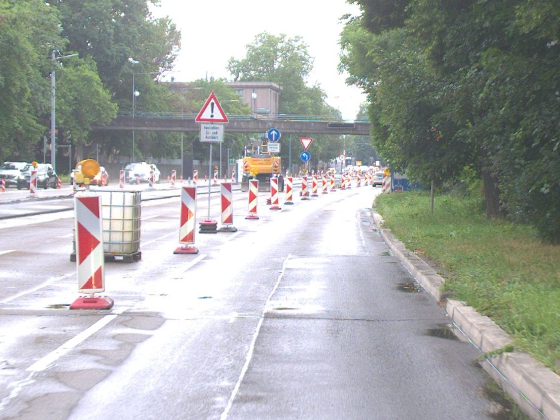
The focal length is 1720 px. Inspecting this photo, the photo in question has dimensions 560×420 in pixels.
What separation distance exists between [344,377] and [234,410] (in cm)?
187

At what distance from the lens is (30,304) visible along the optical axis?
18527 millimetres

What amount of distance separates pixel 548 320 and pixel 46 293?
773 centimetres

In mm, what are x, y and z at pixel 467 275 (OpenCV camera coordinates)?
(2344, 820, 21486)

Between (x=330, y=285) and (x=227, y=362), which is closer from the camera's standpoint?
(x=227, y=362)

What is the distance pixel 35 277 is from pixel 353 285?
4.20 meters

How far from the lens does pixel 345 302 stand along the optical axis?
62.6 feet

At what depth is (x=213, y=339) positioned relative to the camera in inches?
602

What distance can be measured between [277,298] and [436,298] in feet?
6.00

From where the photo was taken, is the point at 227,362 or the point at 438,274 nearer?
the point at 227,362

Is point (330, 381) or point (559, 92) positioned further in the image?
point (559, 92)

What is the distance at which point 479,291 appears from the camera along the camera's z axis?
62.0 ft

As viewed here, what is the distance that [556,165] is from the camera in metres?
27.2

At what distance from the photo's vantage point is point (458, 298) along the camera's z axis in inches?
783

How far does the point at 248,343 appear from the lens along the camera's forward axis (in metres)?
14.7

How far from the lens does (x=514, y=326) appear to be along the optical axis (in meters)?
15.0

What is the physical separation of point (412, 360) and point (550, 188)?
14.3 m

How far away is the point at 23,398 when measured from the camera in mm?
11343

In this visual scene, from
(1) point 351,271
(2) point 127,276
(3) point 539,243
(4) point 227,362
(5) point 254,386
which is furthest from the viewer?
(3) point 539,243

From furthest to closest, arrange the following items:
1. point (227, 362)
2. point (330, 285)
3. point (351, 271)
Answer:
point (351, 271)
point (330, 285)
point (227, 362)

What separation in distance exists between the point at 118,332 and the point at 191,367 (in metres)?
2.39

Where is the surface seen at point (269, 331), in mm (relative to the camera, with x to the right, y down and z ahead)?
(-100, 1117, 15918)

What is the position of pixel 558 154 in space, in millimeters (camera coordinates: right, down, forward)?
(4407, -877, 27126)
